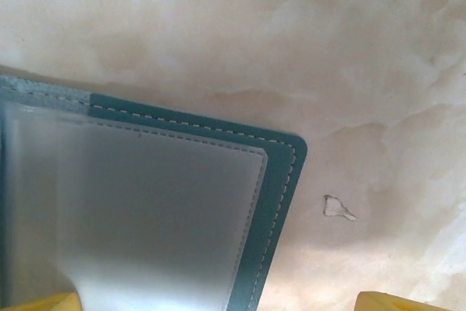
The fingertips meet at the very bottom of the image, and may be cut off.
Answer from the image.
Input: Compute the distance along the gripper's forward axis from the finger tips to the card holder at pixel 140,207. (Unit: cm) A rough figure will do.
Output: 1 cm
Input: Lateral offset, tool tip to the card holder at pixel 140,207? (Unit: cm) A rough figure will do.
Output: 2 cm left
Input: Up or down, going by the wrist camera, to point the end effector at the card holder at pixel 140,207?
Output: up
